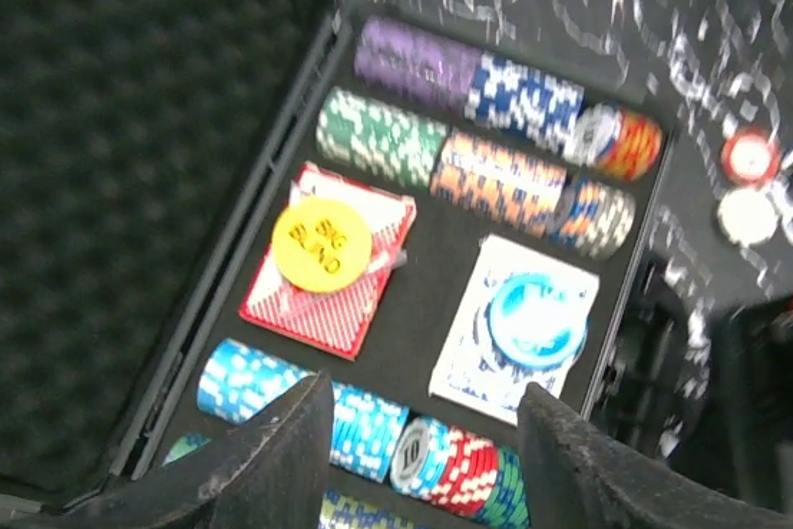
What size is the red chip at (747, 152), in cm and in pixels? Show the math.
Actual size: about 3.7 cm
Endpoints: (738, 134), (763, 183)
Size in the image = sqrt((763 - 738)^2 + (183 - 134)^2) = 55 px
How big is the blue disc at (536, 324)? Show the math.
Actual size: about 4.9 cm
Endpoints: (499, 290), (571, 356)
Size in the image = sqrt((571 - 499)^2 + (356 - 290)^2) = 98 px
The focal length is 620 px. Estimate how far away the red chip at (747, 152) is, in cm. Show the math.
Distance = focal length * actual size / size in the image = 620 * 3.7 / 55 = 41.7 cm
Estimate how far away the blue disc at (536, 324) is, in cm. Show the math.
Distance = focal length * actual size / size in the image = 620 * 4.9 / 98 = 31.0 cm
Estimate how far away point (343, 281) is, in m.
0.310
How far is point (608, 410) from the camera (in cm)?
35.5
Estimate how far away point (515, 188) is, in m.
0.332
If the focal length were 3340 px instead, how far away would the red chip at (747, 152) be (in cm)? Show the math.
Distance = focal length * actual size / size in the image = 3340 * 3.7 / 55 = 224.7 cm
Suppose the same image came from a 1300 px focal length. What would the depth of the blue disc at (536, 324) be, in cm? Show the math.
Distance = focal length * actual size / size in the image = 1300 * 4.9 / 98 = 65.0 cm
